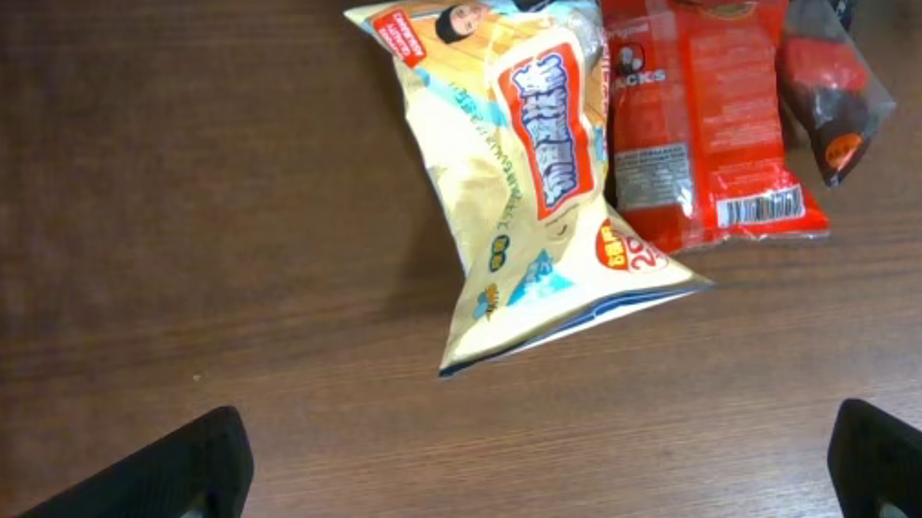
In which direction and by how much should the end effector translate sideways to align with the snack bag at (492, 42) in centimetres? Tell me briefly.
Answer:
About 2.5 cm left, I think.
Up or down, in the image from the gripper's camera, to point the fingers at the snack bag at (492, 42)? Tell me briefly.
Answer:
Camera frame says up.
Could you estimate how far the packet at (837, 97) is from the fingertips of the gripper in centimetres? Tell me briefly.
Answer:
Looks like 30.4 cm.
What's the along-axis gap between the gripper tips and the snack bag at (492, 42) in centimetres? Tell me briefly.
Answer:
Still 22.4 cm.
